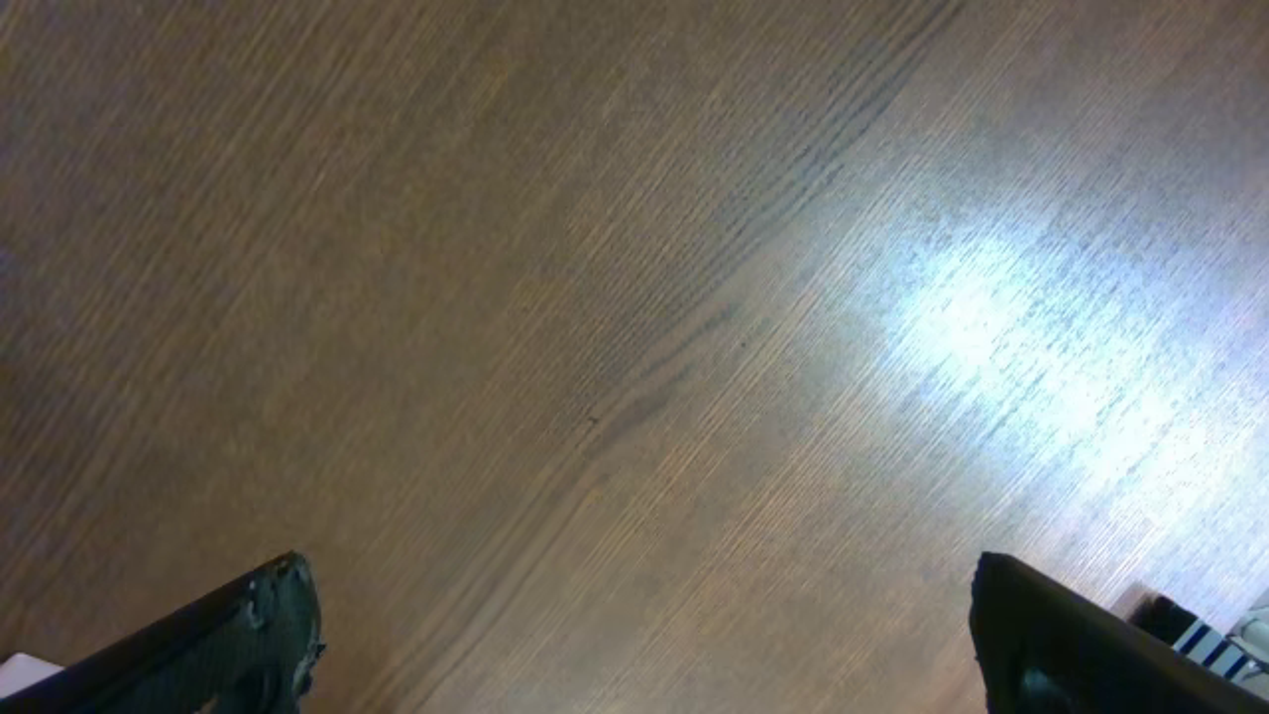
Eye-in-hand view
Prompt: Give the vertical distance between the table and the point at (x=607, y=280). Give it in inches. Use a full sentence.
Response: The point at (x=607, y=280) is 0.0 inches above the table.

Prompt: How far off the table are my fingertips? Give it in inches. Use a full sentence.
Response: To bring its tips level with the table, the hand must descend 7.6 inches.

